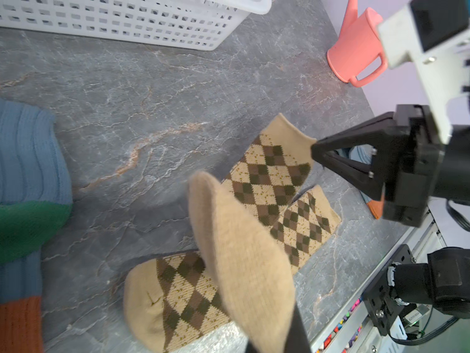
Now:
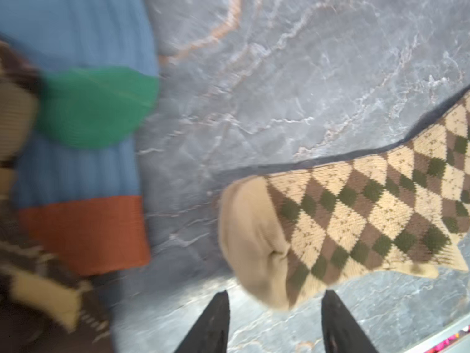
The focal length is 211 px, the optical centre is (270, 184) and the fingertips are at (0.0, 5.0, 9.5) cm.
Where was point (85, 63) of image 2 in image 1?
[10, 201]
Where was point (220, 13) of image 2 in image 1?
[123, 159]
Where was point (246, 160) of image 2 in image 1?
[141, 251]
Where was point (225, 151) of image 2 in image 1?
[123, 247]
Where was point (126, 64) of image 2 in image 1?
[46, 199]
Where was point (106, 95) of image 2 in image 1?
[26, 221]
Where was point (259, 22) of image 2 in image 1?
[152, 163]
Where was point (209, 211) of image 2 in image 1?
[107, 297]
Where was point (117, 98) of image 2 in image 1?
[35, 223]
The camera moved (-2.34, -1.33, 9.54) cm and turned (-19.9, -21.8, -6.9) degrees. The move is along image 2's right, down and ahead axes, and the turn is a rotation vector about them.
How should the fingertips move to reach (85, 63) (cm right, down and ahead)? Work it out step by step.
In image 1: (10, 201)
Lens distortion: small
Corrected for the turn = (10, 201) rotated by (19.9, 21.8, 6.9) degrees = (149, 111)
Disparity in x = 149 - 85 = 64 px
Pixels from centre = 149 - 270 = -121 px
Depth = (focal length * move right - pixels from centre * move ahead) / disparity = (211 * (-2.34) - (-121) * 9.54) / 64 = (-493.74 - (-1154.34)) / 64 = 660.6 / 64 = 10.3 cm
Right of the camera: about -9.1 cm
Down from the camera: about -5.6 cm
Offset = (right, down, depth) - fingertips = (-9.1, -5.6, 10.3) - (0.0, 5.0, 9.5) = (-9.1, -10.6, 0.8) cm
Is that point where the fingertips would close? no
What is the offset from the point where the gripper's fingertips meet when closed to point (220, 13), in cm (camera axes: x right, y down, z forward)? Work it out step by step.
In image 1: (123, 159)
Lens distortion: small, but non-square pixels can throw off triangulation
Depth: about 13.5 cm
Right of the camera: about -3.2 cm
Down from the camera: about -10.3 cm
Offset = (right, down, depth) - fingertips = (-3.2, -10.3, 13.5) - (0.0, 5.0, 9.5) = (-3.2, -15.3, 4.0) cm
Is that point where the fingertips would close? no
